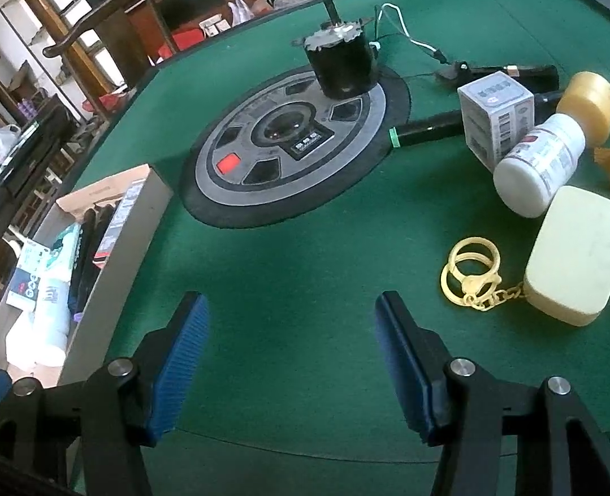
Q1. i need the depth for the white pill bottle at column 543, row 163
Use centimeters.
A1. About 13.6 cm from the camera.

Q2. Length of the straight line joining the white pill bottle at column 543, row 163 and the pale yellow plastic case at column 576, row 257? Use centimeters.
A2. I'd say 4.8 cm.

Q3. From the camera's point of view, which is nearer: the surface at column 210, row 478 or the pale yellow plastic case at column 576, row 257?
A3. I'd say the pale yellow plastic case at column 576, row 257.

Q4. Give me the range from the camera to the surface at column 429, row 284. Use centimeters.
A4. I'd estimate 16.8 cm.

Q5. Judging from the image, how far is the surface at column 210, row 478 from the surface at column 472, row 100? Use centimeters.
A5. About 24.3 cm, straight-line.

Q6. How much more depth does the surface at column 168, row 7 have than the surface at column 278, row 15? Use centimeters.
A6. Approximately 127.1 cm.

